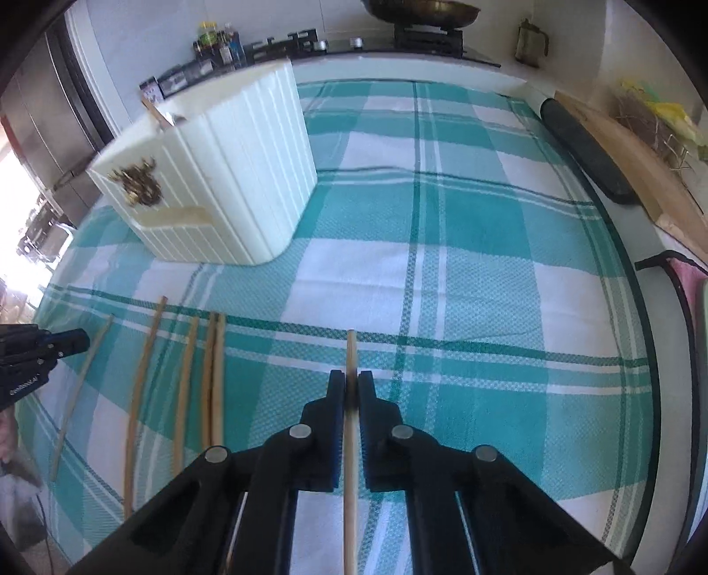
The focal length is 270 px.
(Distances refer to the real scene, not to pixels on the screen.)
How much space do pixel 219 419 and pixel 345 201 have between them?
0.20 metres

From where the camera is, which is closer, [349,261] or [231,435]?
[231,435]

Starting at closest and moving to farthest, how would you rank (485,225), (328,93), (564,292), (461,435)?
1. (461,435)
2. (564,292)
3. (485,225)
4. (328,93)

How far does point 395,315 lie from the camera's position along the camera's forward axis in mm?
170

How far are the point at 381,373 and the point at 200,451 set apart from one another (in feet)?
0.42

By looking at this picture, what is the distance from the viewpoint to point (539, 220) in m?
0.20

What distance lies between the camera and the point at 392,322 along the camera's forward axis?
0.17 m

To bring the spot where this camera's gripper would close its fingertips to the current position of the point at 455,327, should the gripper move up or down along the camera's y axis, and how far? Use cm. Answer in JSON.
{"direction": "up", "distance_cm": 2.3}

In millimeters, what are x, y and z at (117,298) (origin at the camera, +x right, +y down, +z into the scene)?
(-246, -8, 210)

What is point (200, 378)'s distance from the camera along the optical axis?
6.34 inches

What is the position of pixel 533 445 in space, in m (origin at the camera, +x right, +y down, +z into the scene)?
(0.109, 0.083, 0.118)

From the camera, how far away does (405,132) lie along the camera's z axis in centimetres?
28.1

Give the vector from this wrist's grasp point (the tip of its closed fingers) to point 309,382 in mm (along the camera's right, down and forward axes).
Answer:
(-25, 9, 26)

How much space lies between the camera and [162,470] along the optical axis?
0.423 feet

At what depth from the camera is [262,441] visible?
140mm

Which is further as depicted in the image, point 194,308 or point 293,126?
point 194,308

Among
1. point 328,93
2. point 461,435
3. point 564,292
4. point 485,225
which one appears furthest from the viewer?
point 328,93

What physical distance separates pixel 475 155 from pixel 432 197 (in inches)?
4.22

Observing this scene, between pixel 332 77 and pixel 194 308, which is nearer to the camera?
pixel 194 308

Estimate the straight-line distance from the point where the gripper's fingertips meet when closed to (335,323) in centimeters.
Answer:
5.0

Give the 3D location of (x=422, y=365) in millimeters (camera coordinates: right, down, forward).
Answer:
(43, 35, 152)

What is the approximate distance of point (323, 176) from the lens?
0.25 metres

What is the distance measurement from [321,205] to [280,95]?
0.10 meters

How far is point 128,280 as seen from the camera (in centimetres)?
21.9

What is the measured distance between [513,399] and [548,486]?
0.214 ft

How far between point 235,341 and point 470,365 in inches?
5.99

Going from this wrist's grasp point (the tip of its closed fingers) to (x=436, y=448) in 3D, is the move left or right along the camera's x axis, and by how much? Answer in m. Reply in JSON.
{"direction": "right", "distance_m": 0.022}
